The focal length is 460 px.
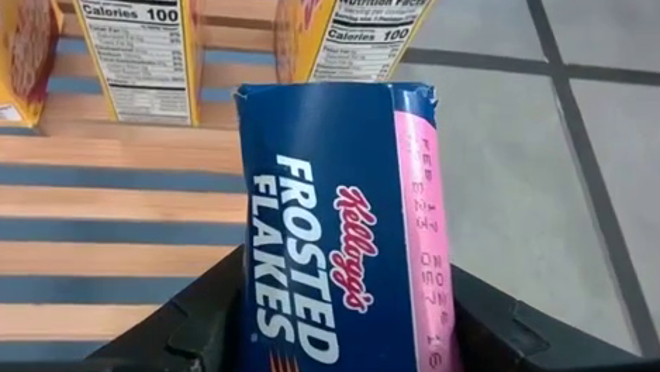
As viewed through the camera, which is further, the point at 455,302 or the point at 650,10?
the point at 650,10

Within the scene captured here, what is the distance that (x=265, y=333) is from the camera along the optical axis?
0.243 feet

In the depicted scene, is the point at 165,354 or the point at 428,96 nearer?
the point at 165,354

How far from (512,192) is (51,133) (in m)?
1.21

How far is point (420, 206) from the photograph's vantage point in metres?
0.08

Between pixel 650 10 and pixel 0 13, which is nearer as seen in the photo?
pixel 0 13

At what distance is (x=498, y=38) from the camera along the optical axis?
1496 millimetres

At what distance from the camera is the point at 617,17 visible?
1.74 m

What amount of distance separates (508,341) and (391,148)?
34 mm

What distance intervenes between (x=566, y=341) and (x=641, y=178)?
5.270 feet

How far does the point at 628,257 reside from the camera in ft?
4.14

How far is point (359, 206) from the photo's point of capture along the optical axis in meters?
0.08

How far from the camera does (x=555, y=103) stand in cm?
145.7

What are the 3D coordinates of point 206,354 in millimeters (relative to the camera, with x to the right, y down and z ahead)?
(-17, 23, 61)

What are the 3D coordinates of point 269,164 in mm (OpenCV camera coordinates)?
(-11, -4, 79)

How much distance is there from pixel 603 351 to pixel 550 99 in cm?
156.7

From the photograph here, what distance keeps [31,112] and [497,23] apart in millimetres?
1564

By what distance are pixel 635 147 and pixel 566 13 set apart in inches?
21.02

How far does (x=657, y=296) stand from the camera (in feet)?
4.02

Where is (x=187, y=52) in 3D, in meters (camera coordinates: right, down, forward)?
(-0.058, -0.054, 0.181)

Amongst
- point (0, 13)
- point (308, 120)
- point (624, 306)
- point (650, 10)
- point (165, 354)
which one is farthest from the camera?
point (650, 10)

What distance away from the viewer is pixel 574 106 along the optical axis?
1476mm

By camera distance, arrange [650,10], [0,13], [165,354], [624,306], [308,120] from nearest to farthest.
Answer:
[165,354], [308,120], [0,13], [624,306], [650,10]
